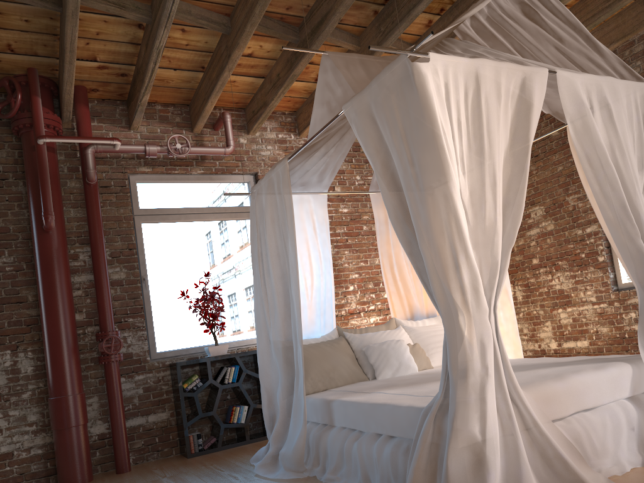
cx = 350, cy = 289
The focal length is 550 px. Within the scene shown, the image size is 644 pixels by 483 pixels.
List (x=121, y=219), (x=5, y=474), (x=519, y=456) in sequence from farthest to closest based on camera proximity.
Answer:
(x=121, y=219) > (x=5, y=474) > (x=519, y=456)

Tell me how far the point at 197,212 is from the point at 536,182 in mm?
3768

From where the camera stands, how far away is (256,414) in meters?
5.50

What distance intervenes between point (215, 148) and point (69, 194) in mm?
1357

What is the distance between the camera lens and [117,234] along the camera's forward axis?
5106 mm

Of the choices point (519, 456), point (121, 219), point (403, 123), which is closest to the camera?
point (519, 456)

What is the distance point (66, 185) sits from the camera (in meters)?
4.96

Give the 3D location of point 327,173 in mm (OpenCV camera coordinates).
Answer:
(-181, -952, 4543)

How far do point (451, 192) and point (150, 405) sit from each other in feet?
12.4

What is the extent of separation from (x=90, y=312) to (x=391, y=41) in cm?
347

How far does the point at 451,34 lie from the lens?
15.5 ft

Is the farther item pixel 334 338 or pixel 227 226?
pixel 227 226

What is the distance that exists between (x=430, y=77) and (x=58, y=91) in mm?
3824

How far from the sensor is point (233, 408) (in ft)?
16.8

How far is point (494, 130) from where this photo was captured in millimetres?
2609

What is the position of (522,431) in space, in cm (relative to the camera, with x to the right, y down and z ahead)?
(79, 64, 251)

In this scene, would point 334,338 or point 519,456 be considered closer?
point 519,456

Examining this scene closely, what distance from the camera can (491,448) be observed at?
2.29 metres

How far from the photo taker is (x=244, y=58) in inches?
194

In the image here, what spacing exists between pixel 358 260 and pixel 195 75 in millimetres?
2548

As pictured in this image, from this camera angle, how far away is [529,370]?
341cm

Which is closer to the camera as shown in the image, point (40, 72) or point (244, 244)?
point (40, 72)

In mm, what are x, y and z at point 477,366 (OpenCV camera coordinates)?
(556, 333, 2402)
